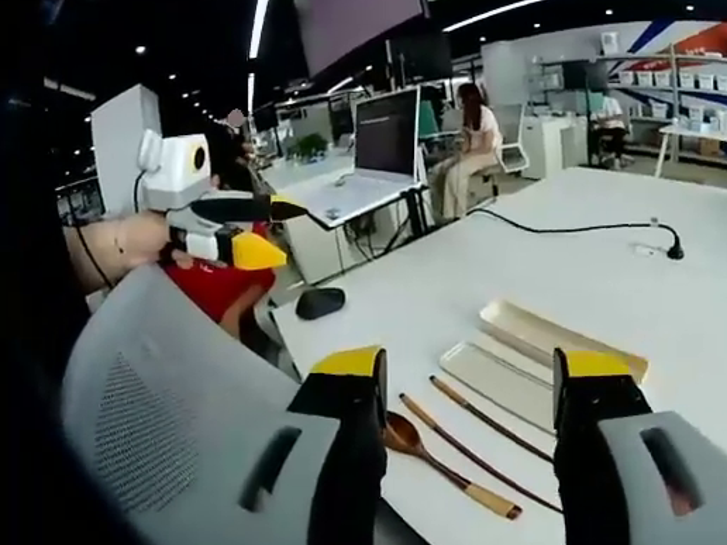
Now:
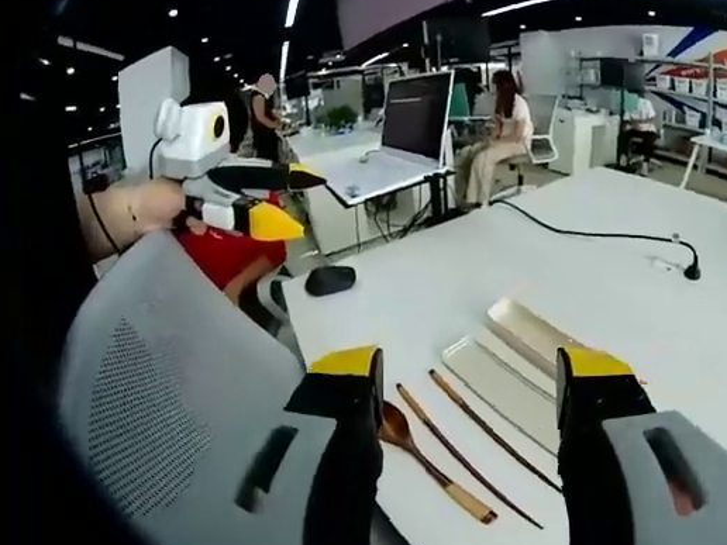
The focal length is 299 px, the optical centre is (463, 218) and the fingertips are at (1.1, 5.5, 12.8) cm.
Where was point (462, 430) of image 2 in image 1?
[471, 430]
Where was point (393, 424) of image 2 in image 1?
[403, 434]
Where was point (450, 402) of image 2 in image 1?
[455, 405]
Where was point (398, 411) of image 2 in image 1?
[405, 421]
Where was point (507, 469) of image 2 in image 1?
[526, 464]
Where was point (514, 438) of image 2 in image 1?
[527, 432]
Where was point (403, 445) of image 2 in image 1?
[414, 452]
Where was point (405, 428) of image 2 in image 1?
[414, 436]
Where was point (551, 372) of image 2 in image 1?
[551, 367]
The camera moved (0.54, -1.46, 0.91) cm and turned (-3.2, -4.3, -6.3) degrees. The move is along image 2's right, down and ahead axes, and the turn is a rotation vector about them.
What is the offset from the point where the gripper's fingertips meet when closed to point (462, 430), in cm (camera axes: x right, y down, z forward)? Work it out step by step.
Same point in image 1: (471, 430)
Lens distortion: large, but it mostly cancels out here
With the camera's turn undone = (471, 430) rotated by (3.2, 4.3, 6.3) degrees = (471, 407)
Parallax in y = 407 − 430 = -23 px
Pixels from centre = 407 − 218 = 189 px
Depth = (focal length × move down − pixels from centre × move ahead) ÷ parallax = (299 × (-1.46) − 189 × 0.91) ÷ (-23) = (-436.54 − 171.99) ÷ (-23) = -608.53 ÷ (-23) = 26.5 cm
Right of the camera ≈ -0.1 cm
Down from the camera ≈ 23.0 cm
Offset = (right, down, depth) − fingertips = (-0.1, 23.0, 26.5) − (1.1, 5.5, 12.8) = (-1.2, 17.5, 13.7) cm
Would the fingertips close on that exact spot? no
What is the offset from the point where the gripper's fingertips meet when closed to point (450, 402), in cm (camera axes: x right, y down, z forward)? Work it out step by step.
Same point in image 1: (455, 405)
Lens distortion: large, but it mostly cancels out here
With the camera's turn undone = (455, 405) rotated by (3.2, 4.3, 6.3) degrees = (458, 382)
Parallax in y = 382 − 402 = -20 px
Pixels from centre = 382 − 218 = 164 px
Depth = (focal length × move down − pixels from centre × move ahead) ÷ parallax = (299 × (-1.46) − 164 × 0.91) ÷ (-20) = (-436.54 − 149.24) ÷ (-20) = -585.78 ÷ (-20) = 29.3 cm
Right of the camera ≈ -1.5 cm
Down from the camera ≈ 20.9 cm
Offset = (right, down, depth) − fingertips = (-1.5, 20.9, 29.3) − (1.1, 5.5, 12.8) = (-2.6, 15.4, 16.5) cm
Would the fingertips close on that exact spot? no
